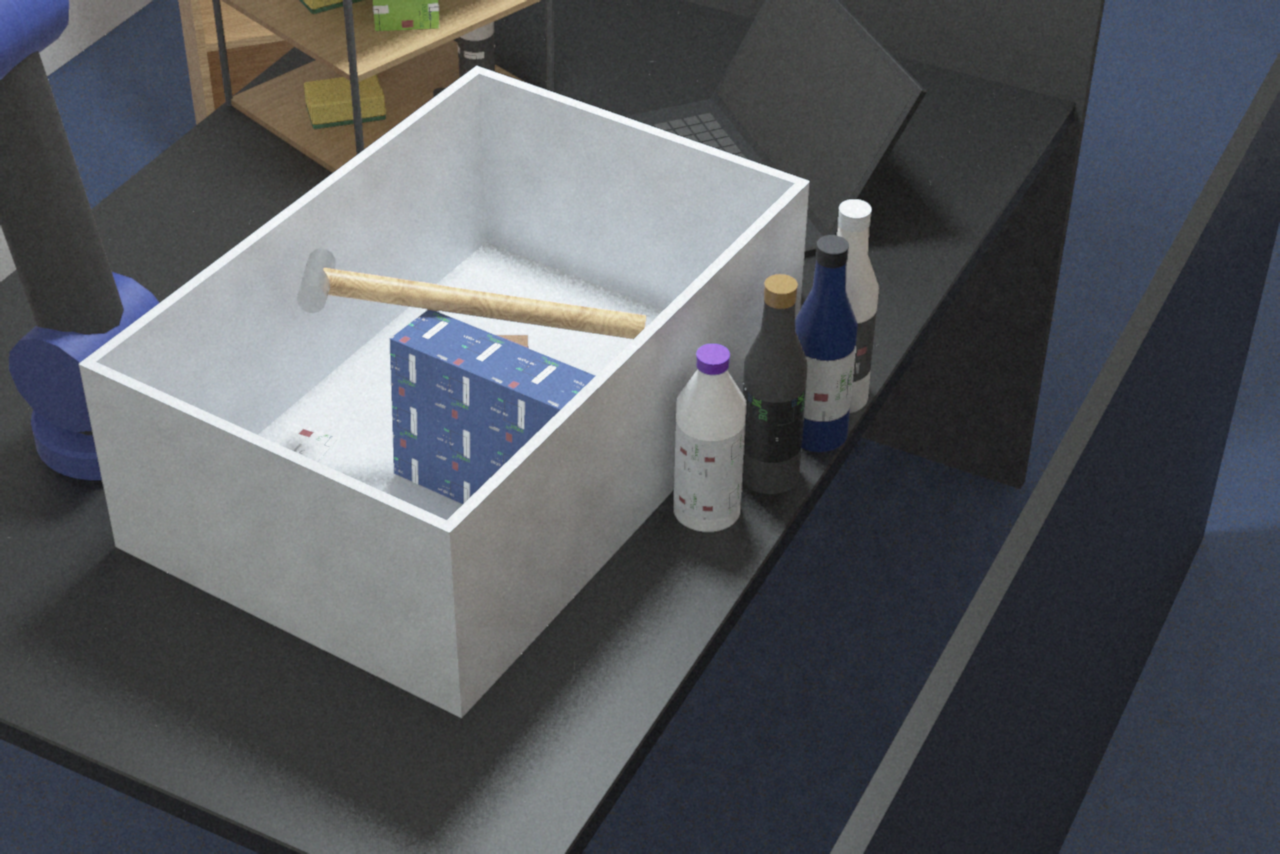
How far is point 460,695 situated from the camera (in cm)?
186.3

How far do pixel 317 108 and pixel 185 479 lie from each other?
78.0 centimetres

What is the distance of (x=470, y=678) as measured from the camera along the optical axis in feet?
6.130

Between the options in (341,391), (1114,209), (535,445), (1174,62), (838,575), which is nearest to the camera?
(535,445)

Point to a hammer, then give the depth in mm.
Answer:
(456,300), 2044 mm

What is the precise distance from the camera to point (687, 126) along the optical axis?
2589mm

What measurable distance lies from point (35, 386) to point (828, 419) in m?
0.765

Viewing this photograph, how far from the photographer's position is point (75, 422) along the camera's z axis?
2075mm

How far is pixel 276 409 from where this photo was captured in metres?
2.175

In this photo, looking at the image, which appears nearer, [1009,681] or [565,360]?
[1009,681]

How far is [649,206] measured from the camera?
225.2cm

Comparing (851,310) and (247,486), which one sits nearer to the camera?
(247,486)

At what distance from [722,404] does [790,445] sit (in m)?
0.125

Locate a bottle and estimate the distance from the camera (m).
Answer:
(774, 394), 2.026 m

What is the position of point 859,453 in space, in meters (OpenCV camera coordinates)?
(0.316, 0.038, 3.123)

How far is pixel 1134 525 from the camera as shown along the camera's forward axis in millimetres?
2278

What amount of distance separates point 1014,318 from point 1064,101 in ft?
1.138

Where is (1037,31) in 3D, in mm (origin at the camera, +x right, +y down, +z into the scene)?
(482, -480, 2629)

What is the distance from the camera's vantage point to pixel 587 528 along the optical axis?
1968 millimetres
